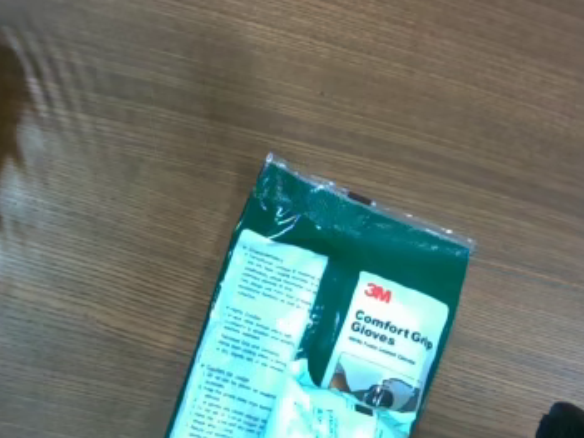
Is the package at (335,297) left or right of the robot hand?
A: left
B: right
B
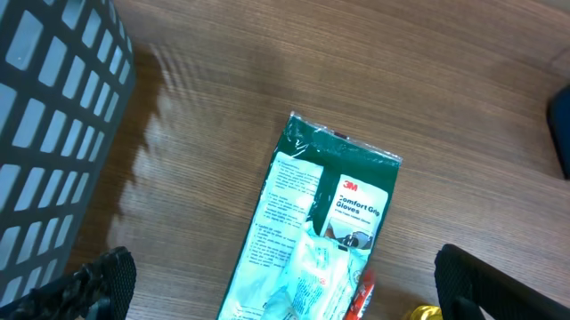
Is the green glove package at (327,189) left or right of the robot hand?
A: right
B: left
A
